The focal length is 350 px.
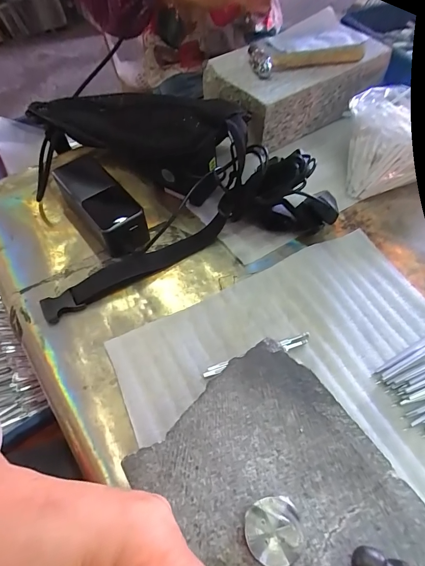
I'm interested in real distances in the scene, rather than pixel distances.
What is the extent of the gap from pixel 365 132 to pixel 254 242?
196 mm

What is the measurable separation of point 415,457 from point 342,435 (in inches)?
3.65

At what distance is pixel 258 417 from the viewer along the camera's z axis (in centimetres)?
25.0

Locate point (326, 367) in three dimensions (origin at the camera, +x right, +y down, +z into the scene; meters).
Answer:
(0.107, 0.079, 0.324)

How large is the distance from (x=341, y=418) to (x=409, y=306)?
0.175 m

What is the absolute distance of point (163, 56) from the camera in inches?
29.11

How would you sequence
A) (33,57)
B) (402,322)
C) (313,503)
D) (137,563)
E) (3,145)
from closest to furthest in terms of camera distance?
1. (137,563)
2. (313,503)
3. (402,322)
4. (3,145)
5. (33,57)

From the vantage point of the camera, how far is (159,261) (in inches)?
15.41

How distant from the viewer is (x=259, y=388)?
26.1 cm

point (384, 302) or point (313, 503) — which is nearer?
point (313, 503)

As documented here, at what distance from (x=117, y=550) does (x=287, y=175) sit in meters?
0.333

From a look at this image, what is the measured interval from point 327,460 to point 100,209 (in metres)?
0.344

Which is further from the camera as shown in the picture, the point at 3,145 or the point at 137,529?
the point at 3,145

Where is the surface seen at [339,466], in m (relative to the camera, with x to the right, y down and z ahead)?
(0.085, 0.123, 0.231)

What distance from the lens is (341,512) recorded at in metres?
0.218

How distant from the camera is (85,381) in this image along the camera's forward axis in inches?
12.66

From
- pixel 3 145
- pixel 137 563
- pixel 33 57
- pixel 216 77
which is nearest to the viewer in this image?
pixel 137 563

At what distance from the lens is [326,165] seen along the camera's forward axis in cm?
48.3

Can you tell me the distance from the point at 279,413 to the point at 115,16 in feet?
2.270

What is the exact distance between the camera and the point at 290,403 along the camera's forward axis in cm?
25.4

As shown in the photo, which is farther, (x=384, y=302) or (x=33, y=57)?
(x=33, y=57)

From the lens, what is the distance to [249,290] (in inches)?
14.65

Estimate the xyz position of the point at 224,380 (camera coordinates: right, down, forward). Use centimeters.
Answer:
(1.0, 7.5, 26.4)
